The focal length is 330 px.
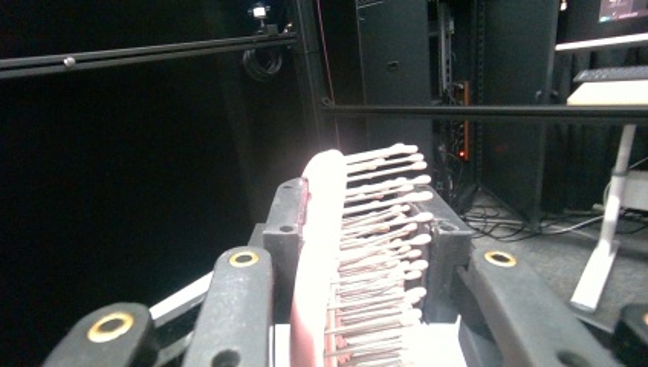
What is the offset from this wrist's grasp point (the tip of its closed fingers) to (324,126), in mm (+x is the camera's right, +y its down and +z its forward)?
(-3, -240, 1244)

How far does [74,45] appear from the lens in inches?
33.96

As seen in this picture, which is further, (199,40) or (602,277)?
(602,277)

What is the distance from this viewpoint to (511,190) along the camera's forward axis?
162.1 centimetres

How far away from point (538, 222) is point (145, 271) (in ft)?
5.407

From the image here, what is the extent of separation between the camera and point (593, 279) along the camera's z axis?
1237 mm

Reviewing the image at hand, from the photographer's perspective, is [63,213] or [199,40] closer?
[63,213]

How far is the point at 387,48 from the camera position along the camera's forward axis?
1338 millimetres

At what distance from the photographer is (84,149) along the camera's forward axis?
0.920 metres

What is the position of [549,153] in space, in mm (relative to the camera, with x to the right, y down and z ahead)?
(1023, -134, 1492)

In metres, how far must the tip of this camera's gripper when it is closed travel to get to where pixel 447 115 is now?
0.982

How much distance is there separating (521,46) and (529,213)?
72.0 centimetres

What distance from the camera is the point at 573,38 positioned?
1179mm

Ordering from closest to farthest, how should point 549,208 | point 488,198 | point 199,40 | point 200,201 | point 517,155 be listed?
point 199,40 < point 200,201 < point 517,155 < point 549,208 < point 488,198

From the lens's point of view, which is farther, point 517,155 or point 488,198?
point 488,198

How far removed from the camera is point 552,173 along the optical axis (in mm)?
1563

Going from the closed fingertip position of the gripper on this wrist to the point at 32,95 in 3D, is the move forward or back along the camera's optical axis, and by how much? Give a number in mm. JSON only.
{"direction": "forward", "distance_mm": 709}

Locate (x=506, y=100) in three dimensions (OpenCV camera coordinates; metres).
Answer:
(0.821, -0.373, 1.479)

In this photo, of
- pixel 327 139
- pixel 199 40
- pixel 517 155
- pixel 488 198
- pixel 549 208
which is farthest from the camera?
pixel 488 198

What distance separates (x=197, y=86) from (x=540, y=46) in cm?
124.0

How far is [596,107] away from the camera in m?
0.765

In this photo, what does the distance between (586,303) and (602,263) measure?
0.847 ft

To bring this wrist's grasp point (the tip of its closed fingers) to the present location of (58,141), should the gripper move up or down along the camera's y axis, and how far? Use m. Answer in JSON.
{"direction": "up", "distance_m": 0.118}

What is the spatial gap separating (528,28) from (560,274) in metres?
0.997

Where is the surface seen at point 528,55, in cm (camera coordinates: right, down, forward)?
(80.5, -50.1, 129.6)

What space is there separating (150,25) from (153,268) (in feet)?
2.531

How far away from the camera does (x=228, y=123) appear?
1.211 meters
